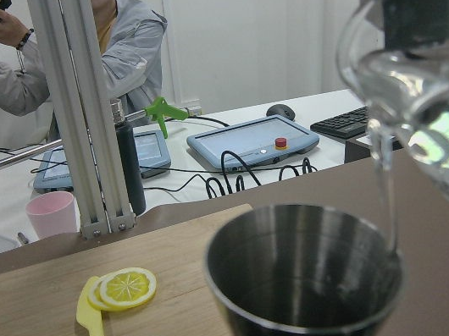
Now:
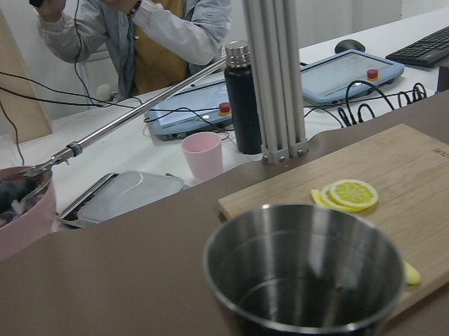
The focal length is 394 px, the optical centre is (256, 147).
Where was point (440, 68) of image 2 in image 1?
[347, 143]
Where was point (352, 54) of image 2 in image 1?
[276, 120]
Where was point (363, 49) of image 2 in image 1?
[291, 115]
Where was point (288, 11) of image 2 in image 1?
[89, 74]
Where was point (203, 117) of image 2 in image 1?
hidden
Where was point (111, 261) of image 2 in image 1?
out of view
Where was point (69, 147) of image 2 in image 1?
out of view
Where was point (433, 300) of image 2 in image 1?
out of view
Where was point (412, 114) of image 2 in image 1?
[272, 193]
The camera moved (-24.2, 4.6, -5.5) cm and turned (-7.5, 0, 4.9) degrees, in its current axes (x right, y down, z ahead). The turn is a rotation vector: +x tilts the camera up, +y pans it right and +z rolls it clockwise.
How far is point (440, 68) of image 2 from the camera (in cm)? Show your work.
Same point in image 1: (347, 143)
Lens distortion: small
Without the rotation = (347, 143) rotated by (7.5, 0, -4.9) degrees = (345, 83)
Shift in x = 345 − 440 = -95 px
Pixels from centre = 345 − 256 = 89 px
Depth = (focal length × move right − pixels from centre × move ahead) ÷ shift = (394 × (-24.2) − 89 × (-5.5)) ÷ (-95) = (-9534.8 − (-489.5)) ÷ (-95) = -9045.3 ÷ (-95) = 95.2 cm
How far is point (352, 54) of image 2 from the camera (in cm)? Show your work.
Same point in image 1: (276, 120)
Lens distortion: small
Without the rotation = (276, 120) rotated by (7.5, 0, -4.9) degrees = (272, 66)
Shift in x = 272 − 352 = -80 px
Pixels from centre = 272 − 256 = 16 px
Depth = (focal length × move right − pixels from centre × move ahead) ÷ shift = (394 × (-24.2) − 16 × (-5.5)) ÷ (-80) = (-9534.8 − (-88)) ÷ (-80) = -9446.8 ÷ (-80) = 118.1 cm
